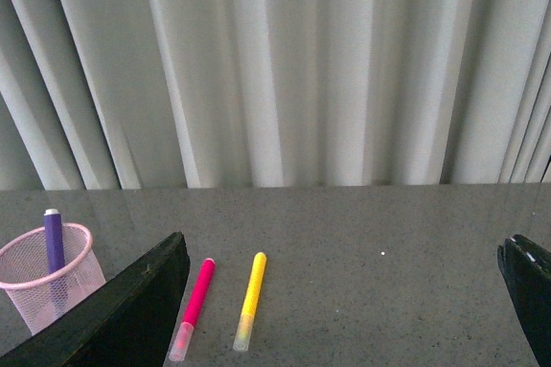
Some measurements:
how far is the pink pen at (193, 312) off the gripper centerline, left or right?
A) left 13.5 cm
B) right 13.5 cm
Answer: A)
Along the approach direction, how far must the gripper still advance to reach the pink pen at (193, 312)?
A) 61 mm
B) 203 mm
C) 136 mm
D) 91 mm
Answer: B)
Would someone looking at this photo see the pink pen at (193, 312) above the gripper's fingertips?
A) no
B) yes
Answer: A)
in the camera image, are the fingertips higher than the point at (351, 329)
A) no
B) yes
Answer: B)
